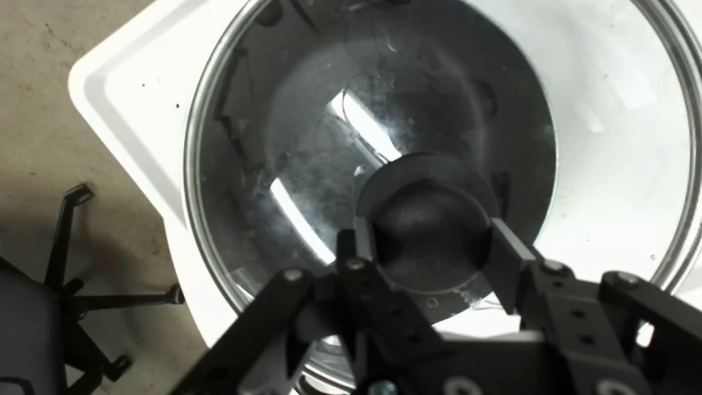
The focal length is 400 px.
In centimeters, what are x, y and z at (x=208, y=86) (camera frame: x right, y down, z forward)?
(-7.6, -5.9, 21.3)

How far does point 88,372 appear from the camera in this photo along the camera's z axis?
1313 mm

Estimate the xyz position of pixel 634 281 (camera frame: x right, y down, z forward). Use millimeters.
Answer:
(82, 24, 117)

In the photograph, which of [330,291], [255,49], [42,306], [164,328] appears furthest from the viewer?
[164,328]

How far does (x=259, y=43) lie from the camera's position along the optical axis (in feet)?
0.759

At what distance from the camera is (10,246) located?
1391 millimetres

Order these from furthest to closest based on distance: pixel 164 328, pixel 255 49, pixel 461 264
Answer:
pixel 164 328 → pixel 255 49 → pixel 461 264

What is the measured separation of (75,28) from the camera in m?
1.110

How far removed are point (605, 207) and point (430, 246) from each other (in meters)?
0.284

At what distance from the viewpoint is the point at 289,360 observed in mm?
109

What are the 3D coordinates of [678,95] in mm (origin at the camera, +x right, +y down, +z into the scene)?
(259, -83, 321)

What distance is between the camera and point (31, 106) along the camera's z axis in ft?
3.959

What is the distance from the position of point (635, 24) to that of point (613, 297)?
0.947ft

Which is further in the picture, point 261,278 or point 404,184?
point 261,278

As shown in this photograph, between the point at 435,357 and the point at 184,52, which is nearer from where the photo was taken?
the point at 435,357

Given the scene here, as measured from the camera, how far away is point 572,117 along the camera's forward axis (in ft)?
1.107

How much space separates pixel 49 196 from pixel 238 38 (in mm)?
1435

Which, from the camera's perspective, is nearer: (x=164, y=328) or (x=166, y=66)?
(x=166, y=66)

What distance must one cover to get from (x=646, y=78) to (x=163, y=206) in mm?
435

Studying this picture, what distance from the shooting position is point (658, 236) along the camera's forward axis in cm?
36.1

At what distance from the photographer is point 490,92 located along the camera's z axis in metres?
0.267

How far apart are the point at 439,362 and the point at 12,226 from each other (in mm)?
1737

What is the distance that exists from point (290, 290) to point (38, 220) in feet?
5.277
